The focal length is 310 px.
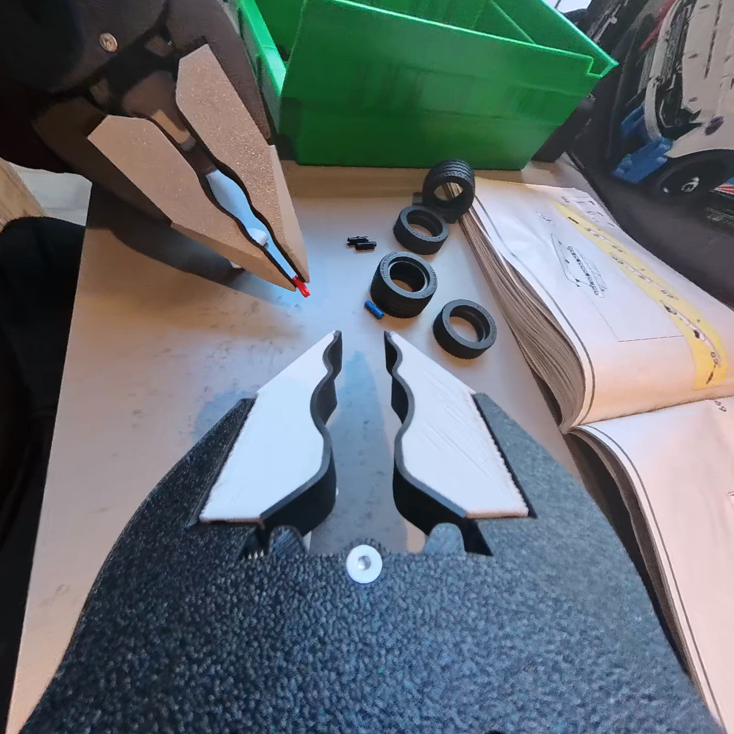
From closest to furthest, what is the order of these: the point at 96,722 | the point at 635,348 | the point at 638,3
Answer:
1. the point at 96,722
2. the point at 635,348
3. the point at 638,3

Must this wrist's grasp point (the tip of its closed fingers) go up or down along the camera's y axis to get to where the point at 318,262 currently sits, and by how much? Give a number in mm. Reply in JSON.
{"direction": "up", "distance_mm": 62}

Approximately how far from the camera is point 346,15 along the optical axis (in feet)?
0.600

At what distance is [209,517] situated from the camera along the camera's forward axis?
0.062m

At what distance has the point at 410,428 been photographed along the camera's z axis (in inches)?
3.31

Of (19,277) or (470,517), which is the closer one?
(470,517)

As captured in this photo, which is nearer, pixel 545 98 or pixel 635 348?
pixel 635 348

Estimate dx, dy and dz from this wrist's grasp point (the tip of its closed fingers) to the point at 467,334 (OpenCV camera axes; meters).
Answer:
(0.074, -0.010, 0.074)

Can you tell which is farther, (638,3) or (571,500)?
(638,3)

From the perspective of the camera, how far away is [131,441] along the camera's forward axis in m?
0.145

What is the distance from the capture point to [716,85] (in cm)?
27.5

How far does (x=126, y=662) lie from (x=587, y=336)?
243 mm

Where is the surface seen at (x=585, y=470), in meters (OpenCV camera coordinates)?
(0.141, 0.067, 0.199)

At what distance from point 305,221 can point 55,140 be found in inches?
5.46

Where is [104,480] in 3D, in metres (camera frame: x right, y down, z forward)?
(-0.116, 0.050, 0.136)

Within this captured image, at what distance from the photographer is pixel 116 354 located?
16.1cm

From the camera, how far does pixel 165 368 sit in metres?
0.164

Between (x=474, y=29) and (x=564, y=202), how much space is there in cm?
25.5

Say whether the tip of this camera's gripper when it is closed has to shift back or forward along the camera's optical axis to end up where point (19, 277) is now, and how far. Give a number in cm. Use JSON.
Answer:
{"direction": "forward", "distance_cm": 10.5}

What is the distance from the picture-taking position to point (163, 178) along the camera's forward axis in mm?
138

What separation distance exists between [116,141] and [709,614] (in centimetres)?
36.6

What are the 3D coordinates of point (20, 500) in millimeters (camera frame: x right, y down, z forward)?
(-228, 88, 203)

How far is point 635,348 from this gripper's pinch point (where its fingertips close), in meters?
0.187

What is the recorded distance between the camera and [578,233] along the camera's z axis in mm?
285

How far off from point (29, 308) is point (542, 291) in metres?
0.400

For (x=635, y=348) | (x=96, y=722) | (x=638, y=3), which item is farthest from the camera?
(x=638, y=3)

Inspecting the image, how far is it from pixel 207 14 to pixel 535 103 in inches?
11.13
